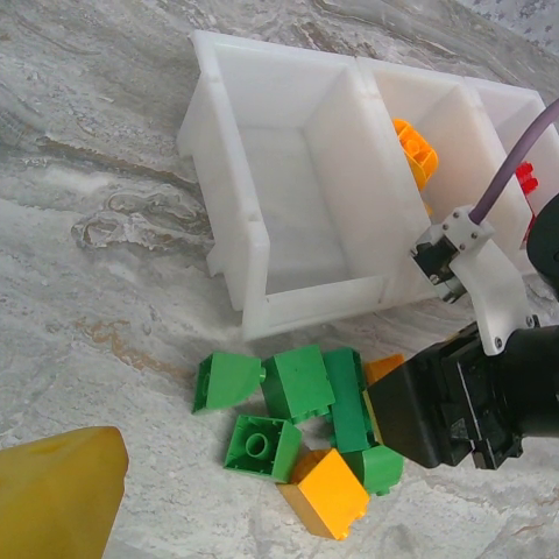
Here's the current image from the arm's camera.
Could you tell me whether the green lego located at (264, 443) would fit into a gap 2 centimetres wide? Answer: No.
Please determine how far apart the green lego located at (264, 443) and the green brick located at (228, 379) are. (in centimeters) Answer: I'd say 4.5 centimetres.
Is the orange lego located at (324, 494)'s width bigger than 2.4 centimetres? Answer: Yes.
